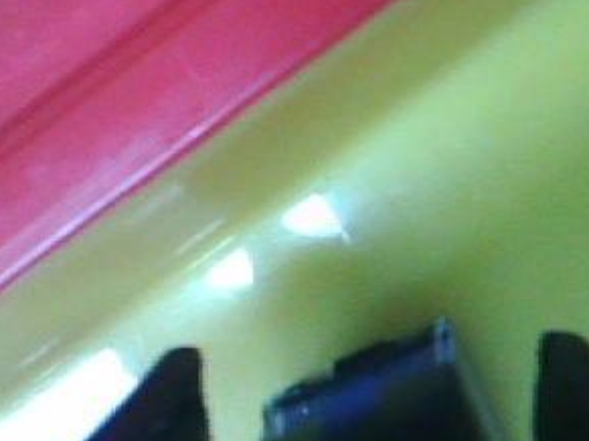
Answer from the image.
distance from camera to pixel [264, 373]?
Pixel [264, 373] sits about 165 millimeters away.
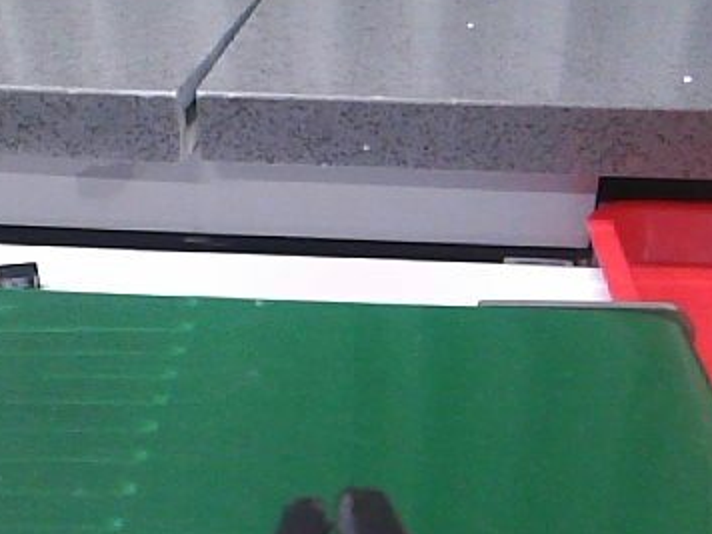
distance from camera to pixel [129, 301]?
Pixel [129, 301] sits about 370 millimeters away.
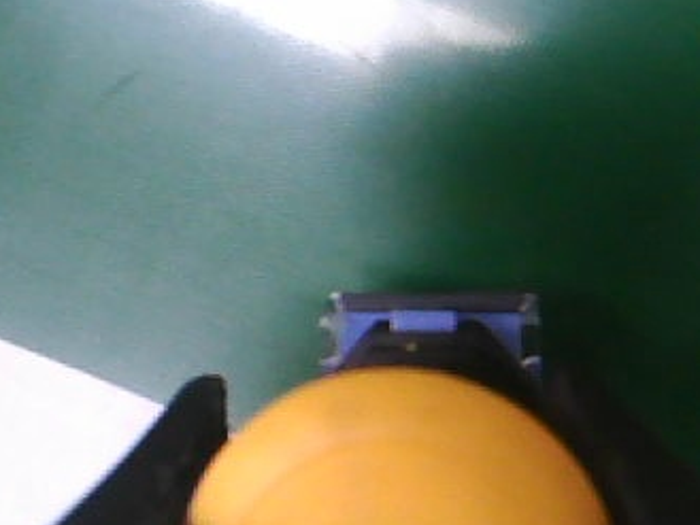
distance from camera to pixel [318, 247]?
Pixel [318, 247] sits about 172 millimeters away.
